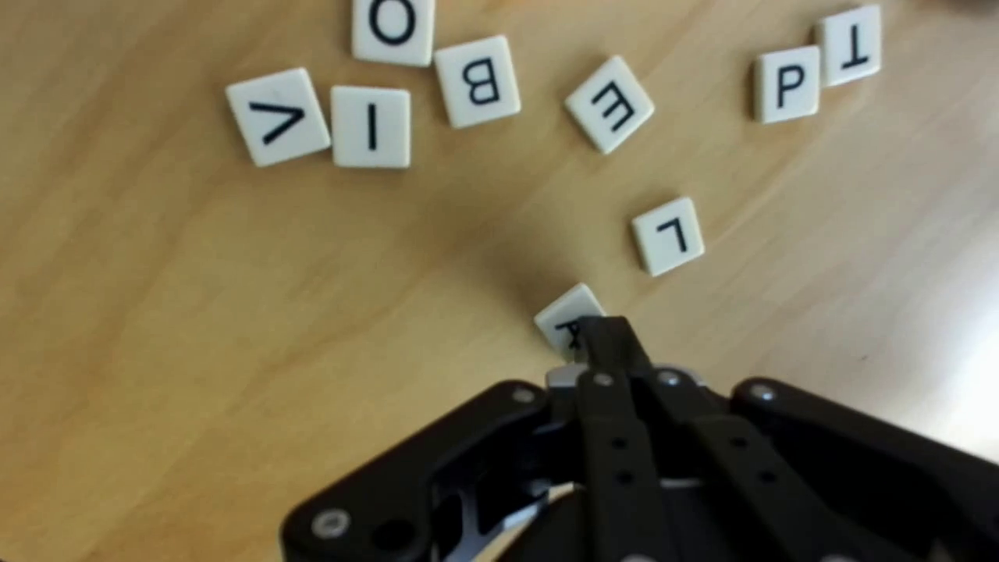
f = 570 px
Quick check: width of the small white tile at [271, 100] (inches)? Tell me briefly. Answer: Maybe 0.7 in.
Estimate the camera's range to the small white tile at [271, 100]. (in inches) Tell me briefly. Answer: Somewhere near 5.2 in.
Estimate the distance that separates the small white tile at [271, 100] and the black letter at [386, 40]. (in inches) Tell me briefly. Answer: Looks like 1.2 in.
